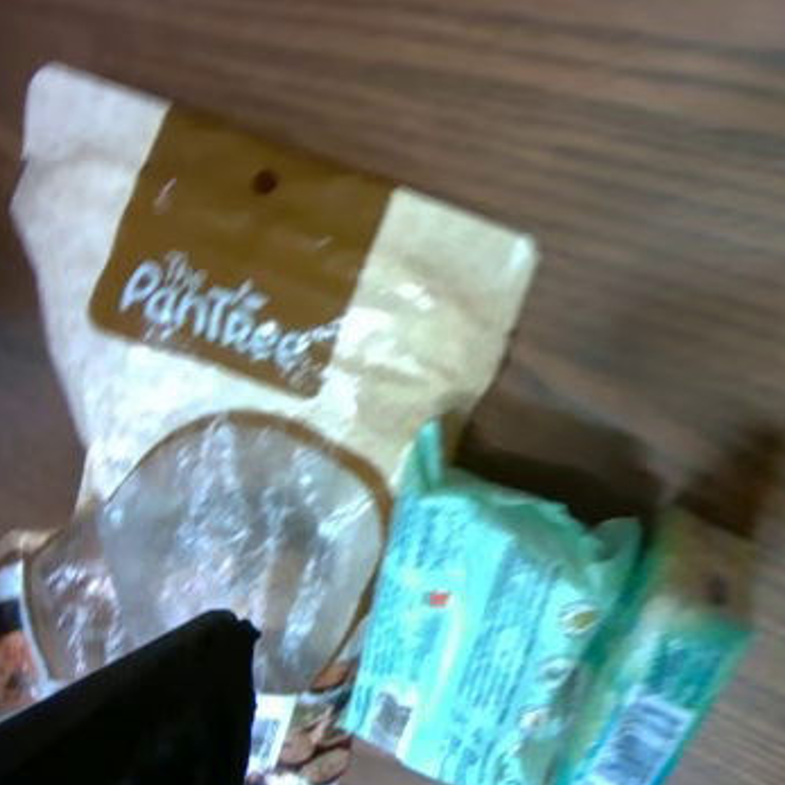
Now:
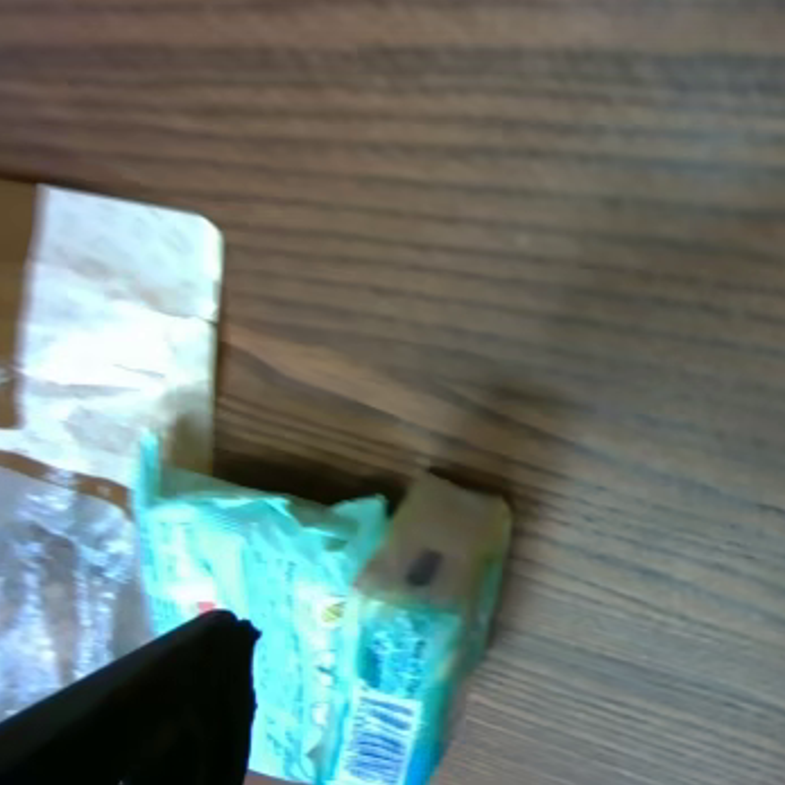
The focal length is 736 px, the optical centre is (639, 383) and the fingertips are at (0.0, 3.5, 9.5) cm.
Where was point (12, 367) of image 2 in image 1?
[325, 342]
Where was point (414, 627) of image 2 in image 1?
[717, 641]
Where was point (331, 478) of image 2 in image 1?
[585, 494]
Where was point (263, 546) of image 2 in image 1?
[531, 547]
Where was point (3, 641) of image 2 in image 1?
[223, 599]
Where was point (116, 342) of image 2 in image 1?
[423, 337]
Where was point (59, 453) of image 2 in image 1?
[337, 428]
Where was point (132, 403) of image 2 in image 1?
[417, 394]
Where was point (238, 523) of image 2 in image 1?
[510, 522]
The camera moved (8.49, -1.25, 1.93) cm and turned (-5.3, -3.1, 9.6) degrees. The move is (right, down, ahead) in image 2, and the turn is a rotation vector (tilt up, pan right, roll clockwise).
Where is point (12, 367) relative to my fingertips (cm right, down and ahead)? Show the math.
Match in image 1: (325, 342)
Lens distortion: small
Without the rotation = (325, 342) rotated by (5.3, 3.1, -9.6) degrees = (361, 324)
Parallax in x = 361 - 12 = 349 px
Pixels from centre = 361 - 639 = -278 px
Depth = (focal length * move right - pixels from centre * move ahead) / parallax = (736 * 8.49 - (-278) * 1.93) / 349 = (6248.64 - (-536.54)) / 349 = 6785.18 / 349 = 19.4 cm
Right of the camera ~ -16.8 cm
Down from the camera ~ -0.4 cm
Offset = (right, down, depth) - fingertips = (-16.8, -0.4, 19.4) - (0.0, 3.5, 9.5) = (-16.8, -3.9, 9.9) cm
Between the fingers? no
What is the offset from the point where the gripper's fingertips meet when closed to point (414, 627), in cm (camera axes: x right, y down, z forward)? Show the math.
Match in image 1: (717, 641)
Lens distortion: small
Without the rotation = (717, 641) rotated by (5.3, 3.1, -9.6) degrees = (790, 549)
Parallax in x = 790 - 414 = 376 px
Pixels from centre = 790 - 639 = 151 px
Depth = (focal length * move right - pixels from centre * move ahead) / parallax = (736 * 8.49 - 151 * 1.93) / 376 = (6248.64 - 291.43) / 376 = 5957.21 / 376 = 15.8 cm
Right of the camera = (x - centre x) * depth / focal length = (414 - 639) * 15.8 / 736 = -4.8 cm
Down from the camera = (y - centre y) * depth / focal length = (627 - 383) * 15.8 / 736 = 5.2 cm
Offset = (right, down, depth) - fingertips = (-4.8, 5.2, 15.8) - (0.0, 3.5, 9.5) = (-4.8, 1.7, 6.3) cm
Between the fingers? no
